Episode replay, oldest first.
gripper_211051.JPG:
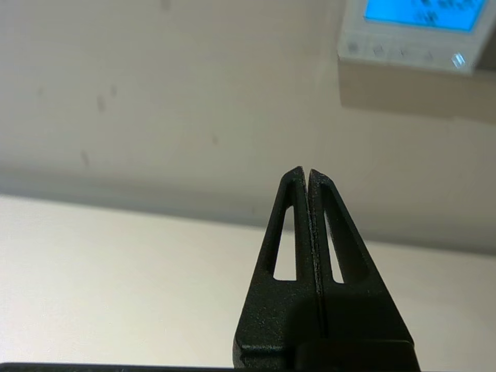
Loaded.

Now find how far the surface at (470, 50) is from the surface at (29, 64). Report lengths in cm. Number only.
32.2
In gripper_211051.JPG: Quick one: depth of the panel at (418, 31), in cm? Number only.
19.4
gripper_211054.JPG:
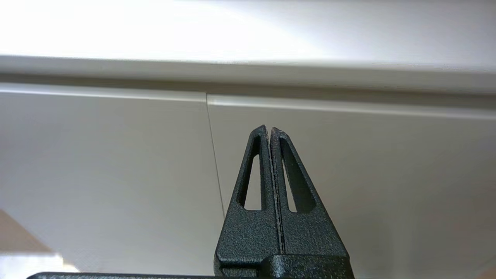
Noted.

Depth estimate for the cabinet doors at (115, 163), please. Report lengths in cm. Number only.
39.9
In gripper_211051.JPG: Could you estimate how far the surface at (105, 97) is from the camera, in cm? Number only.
29.0
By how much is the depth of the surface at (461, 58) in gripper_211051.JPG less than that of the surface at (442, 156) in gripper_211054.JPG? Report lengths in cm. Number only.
11.4
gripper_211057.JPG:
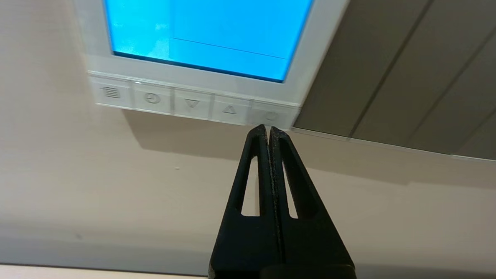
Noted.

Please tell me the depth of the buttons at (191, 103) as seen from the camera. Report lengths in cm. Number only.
11.1
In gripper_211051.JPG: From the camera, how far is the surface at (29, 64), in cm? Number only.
28.3
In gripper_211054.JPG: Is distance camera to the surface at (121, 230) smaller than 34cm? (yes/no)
No
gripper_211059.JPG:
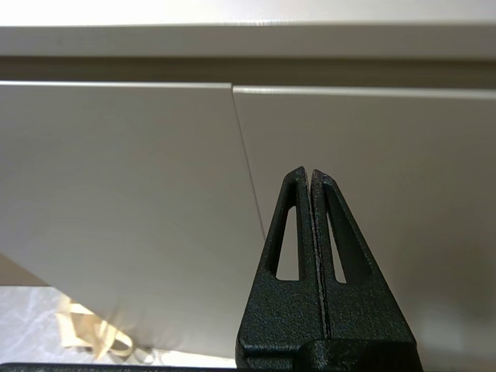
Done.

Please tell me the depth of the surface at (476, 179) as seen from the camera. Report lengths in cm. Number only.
28.0
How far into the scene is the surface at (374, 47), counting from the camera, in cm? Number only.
22.4
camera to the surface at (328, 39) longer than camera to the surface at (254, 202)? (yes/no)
No
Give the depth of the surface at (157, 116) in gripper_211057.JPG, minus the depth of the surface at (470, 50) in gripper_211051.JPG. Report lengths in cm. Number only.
-5.6
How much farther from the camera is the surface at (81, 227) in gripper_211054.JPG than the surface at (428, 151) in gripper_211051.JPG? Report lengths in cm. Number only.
29.4
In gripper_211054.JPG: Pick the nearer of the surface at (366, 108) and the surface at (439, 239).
surface at (366, 108)
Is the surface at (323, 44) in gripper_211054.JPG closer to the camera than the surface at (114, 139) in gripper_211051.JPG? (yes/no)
Yes
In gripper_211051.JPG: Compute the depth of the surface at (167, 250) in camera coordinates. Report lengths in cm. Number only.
31.5
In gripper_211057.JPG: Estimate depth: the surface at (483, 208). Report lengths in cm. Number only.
20.4
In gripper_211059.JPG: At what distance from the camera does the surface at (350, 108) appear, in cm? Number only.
25.5
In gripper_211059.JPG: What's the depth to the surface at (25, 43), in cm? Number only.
28.3
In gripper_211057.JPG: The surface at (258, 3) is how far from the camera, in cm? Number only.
8.6
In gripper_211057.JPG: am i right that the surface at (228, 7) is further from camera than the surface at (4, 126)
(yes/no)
No
